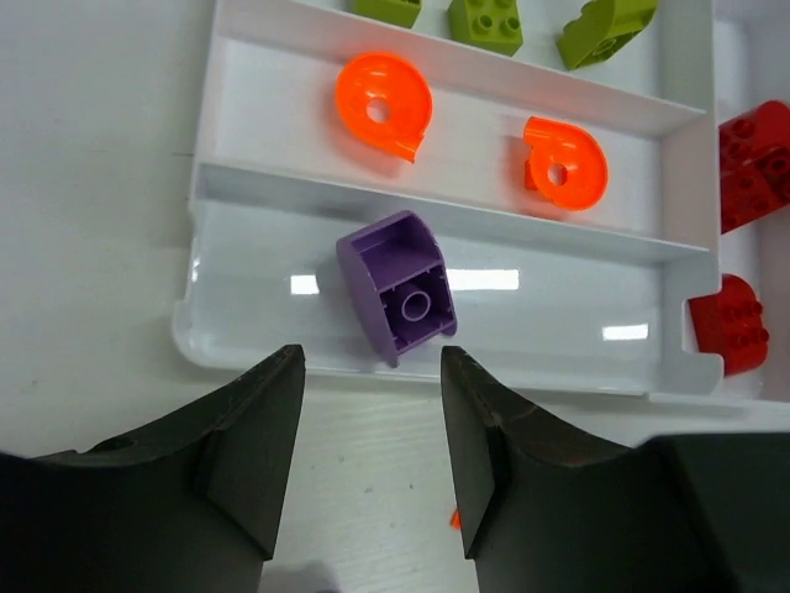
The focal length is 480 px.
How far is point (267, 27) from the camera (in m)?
0.22
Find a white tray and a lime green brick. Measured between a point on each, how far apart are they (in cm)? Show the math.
White tray: pixel (569, 303), depth ≈ 26.6 cm
Lime green brick: pixel (482, 24), depth ≈ 24.7 cm
Gap across the image ≈ 15.3 cm
Depth gap = 26.6 − 24.7 = 1.9 cm
Distance = √(gap across the image² + depth gap²) = √(15.3² + 1.9²) = 15.4 cm
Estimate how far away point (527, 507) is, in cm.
6.0
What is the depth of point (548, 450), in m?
0.07
